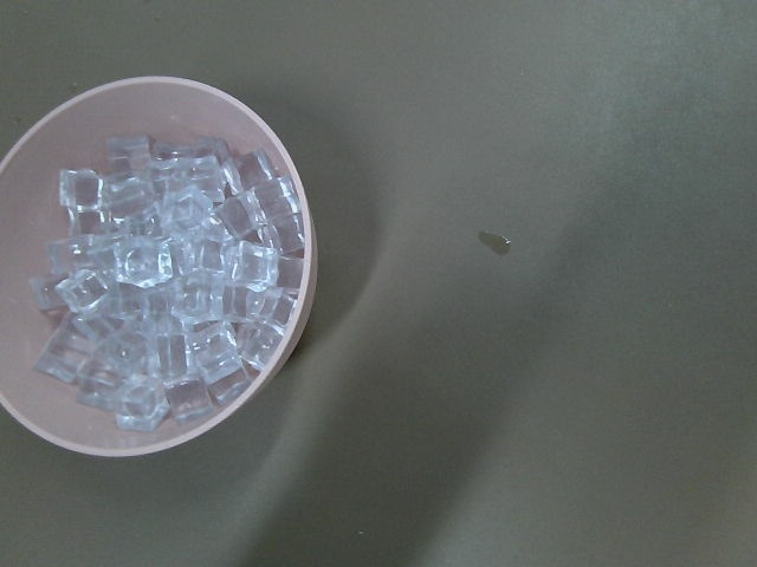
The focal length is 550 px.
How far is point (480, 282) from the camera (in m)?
0.344
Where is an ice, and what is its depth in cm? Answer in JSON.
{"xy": [49, 300], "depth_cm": 33.0}
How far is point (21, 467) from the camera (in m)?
0.378
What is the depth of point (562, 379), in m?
0.326
